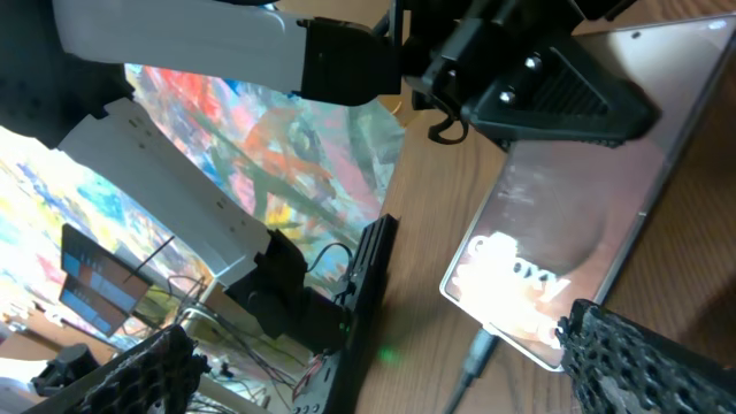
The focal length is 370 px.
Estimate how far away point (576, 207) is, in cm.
16.1
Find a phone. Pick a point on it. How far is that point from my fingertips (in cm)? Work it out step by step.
Where the fingertips would meet: at (363, 342), depth: about 9.5 cm
Phone: at (550, 236), depth: about 16.6 cm
Ahead = object depth - fingertip depth = 16.6 - 9.5 = 7.1 cm
Right of the fingertips: about 8.3 cm
Down from the fingertips: about -2.1 cm
Straight-line distance = sqrt(ahead^2 + right^2 + down^2) = sqrt(7.1^2 + 8.3^2 + (-2.1)^2) = 11.1 cm
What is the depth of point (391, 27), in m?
0.273
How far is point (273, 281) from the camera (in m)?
0.387
